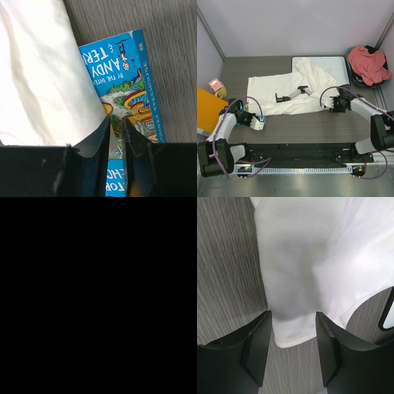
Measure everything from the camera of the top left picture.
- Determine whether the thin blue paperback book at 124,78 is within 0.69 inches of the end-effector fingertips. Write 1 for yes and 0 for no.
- 0
